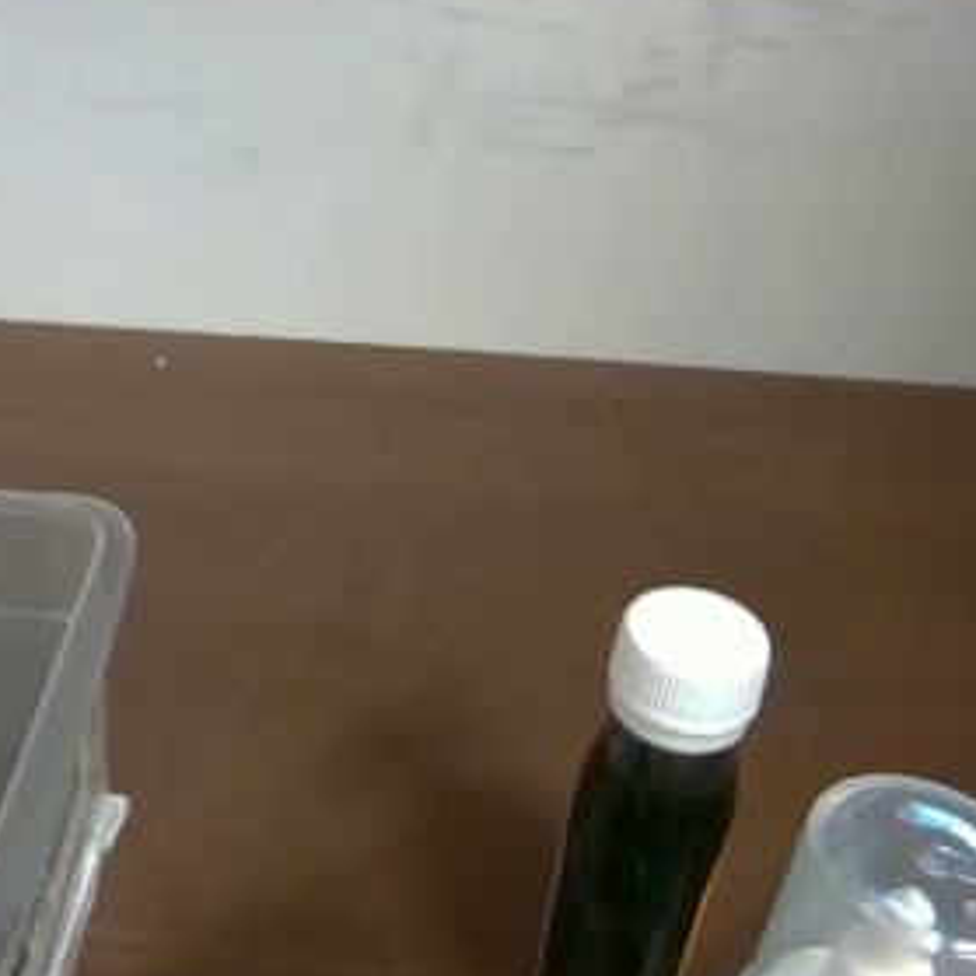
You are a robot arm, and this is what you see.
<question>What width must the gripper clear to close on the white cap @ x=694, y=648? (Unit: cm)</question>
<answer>Looks like 2.8cm.</answer>
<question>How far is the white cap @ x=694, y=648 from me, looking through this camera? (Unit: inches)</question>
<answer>The camera is 8.8in from the white cap @ x=694, y=648.</answer>
